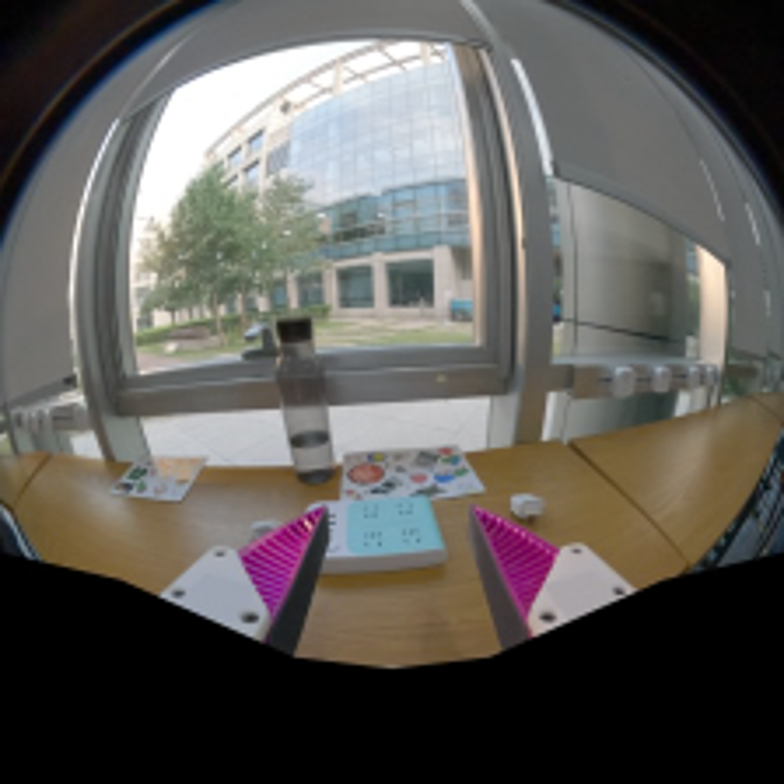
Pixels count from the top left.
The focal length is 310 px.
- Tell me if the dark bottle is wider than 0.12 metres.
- No.
